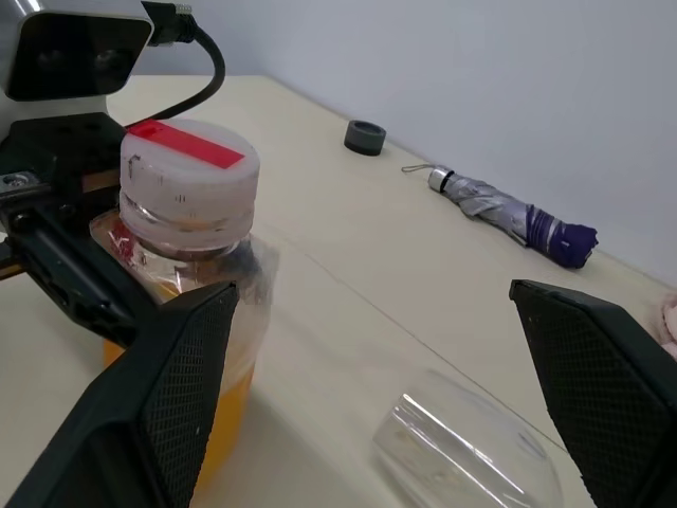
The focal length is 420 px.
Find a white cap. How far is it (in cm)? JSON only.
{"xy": [186, 203], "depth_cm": 10.9}
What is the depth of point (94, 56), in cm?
14.2
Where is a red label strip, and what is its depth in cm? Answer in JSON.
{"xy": [159, 132], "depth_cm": 12.1}
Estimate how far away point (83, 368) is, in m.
0.25
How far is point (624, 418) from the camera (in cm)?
6.4
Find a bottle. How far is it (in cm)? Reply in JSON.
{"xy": [177, 232], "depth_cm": 11.4}
